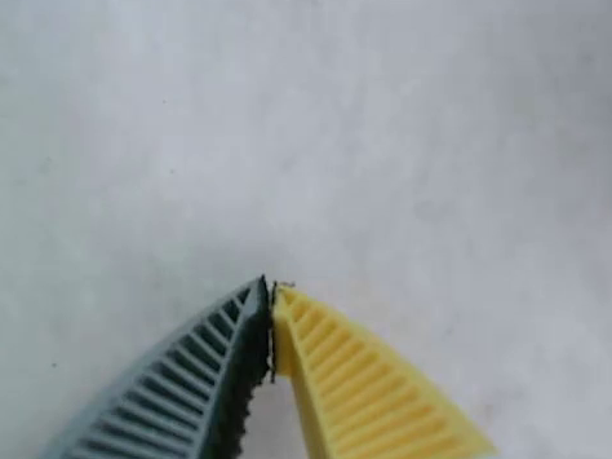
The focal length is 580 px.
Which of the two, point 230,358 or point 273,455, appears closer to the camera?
point 230,358

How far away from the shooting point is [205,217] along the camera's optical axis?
15.1 cm

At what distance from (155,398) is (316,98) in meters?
0.087

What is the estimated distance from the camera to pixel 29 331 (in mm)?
156

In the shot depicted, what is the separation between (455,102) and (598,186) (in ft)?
0.130

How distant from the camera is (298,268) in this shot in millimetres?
148

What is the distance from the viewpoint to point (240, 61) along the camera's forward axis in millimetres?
153

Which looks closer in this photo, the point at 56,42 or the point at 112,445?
the point at 112,445

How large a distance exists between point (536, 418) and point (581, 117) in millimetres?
73

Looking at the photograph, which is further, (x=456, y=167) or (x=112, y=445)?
(x=456, y=167)

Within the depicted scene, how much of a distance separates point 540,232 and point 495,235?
0.035 ft

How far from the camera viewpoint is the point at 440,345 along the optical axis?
14.2 cm

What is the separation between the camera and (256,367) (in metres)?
0.115

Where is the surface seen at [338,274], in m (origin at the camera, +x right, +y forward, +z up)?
(0.008, 0.146, -0.011)

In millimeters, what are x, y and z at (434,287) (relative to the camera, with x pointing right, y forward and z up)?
(31, 143, -14)

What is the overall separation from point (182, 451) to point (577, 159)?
0.112m

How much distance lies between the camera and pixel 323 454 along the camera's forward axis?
89 millimetres

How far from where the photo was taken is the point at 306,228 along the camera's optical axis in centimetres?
14.8

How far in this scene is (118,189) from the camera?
15.5 cm

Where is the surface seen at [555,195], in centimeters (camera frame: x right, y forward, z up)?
(6.1, 14.1, 0.8)

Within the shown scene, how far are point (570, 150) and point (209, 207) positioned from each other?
0.298 feet
